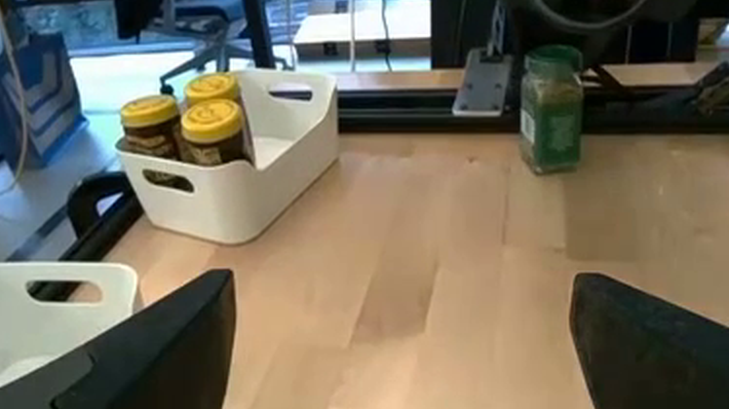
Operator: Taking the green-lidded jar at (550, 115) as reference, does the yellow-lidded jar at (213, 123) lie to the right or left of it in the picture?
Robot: Left
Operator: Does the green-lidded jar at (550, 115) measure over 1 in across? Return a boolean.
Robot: True
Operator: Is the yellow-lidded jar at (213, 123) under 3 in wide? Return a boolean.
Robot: True
